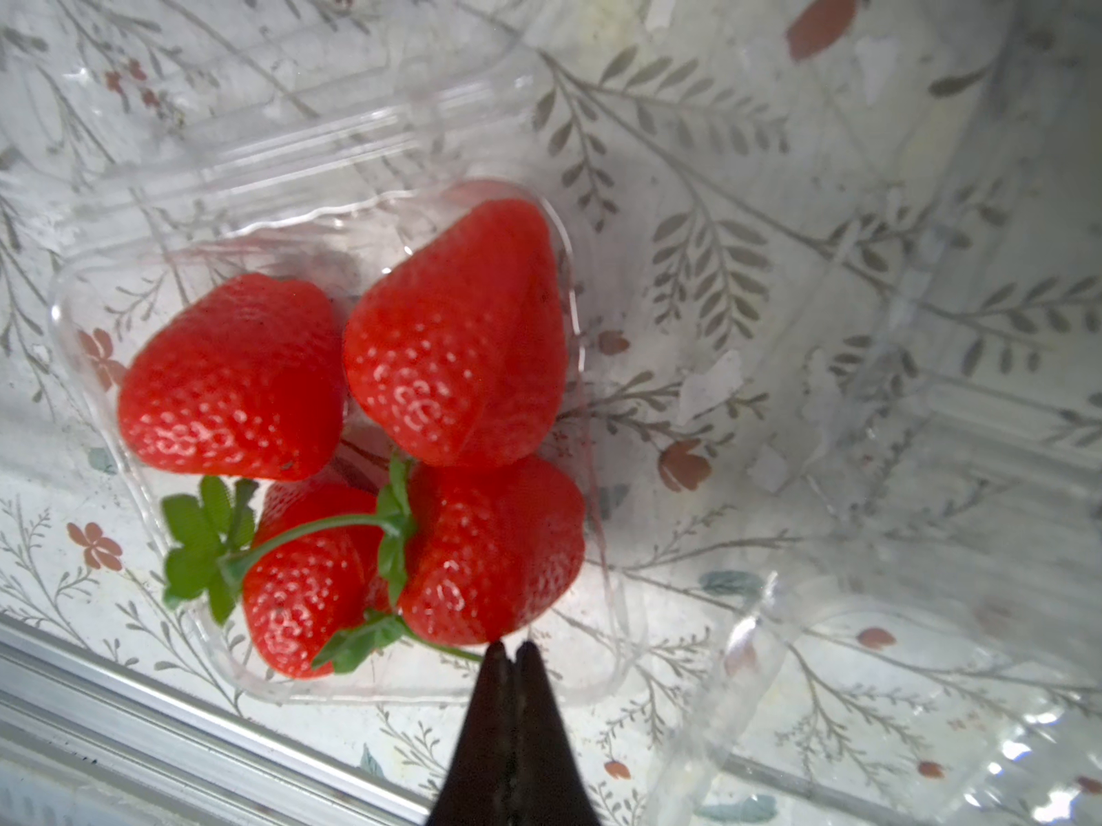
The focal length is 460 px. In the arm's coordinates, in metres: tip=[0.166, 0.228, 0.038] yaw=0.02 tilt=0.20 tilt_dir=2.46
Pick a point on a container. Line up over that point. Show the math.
Container: at (77, 286)
Where the gripper would land: (540, 565)
Error right in the picture ≈ -0.119 m
Error up in the picture ≈ 0.066 m
Picture right, in the arm's axes = (cos(yaw), sin(yaw)) = (cos(0.02), sin(0.02)) = (1.000, 0.020)
Picture up, in the arm's axes = (-sin(yaw), cos(yaw)) = (-0.020, 1.000)
Move = error right * picture right + error up * picture up = -0.119 * (1.000, 0.020) + 0.066 * (-0.020, 1.000) = (-0.120, 0.064) m
New position = tip + move = (0.166, 0.228) + (-0.120, 0.064) = (0.046, 0.292) m
Length of the move = sqrt((-0.120)^2 + 0.064^2) = 0.136 m
Already lined up (within 0.02 m)? 0.136 >= 0.02, so no
